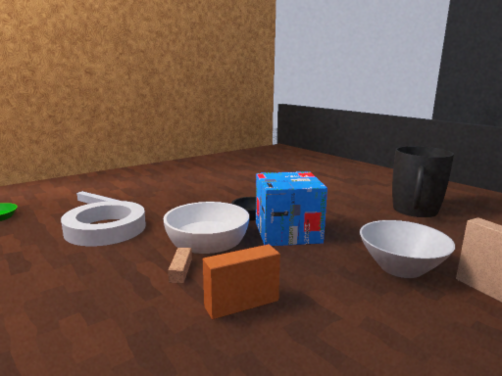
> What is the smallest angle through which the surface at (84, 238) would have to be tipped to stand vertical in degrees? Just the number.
0
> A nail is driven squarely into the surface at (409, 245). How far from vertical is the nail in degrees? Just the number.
52
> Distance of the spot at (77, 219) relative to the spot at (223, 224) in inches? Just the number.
8.3
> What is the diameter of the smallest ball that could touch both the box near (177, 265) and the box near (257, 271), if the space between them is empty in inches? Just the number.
2.0
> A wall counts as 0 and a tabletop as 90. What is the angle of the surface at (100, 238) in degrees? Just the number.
0
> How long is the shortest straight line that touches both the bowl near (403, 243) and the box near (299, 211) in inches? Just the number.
2.1
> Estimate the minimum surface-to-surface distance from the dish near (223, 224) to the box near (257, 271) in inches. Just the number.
3.7
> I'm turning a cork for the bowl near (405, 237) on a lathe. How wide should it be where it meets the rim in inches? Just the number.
3.9
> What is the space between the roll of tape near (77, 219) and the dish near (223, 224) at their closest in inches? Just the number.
1.6
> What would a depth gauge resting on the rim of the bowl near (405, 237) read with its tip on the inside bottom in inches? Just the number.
1.5
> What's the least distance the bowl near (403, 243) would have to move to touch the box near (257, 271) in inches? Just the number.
4.6
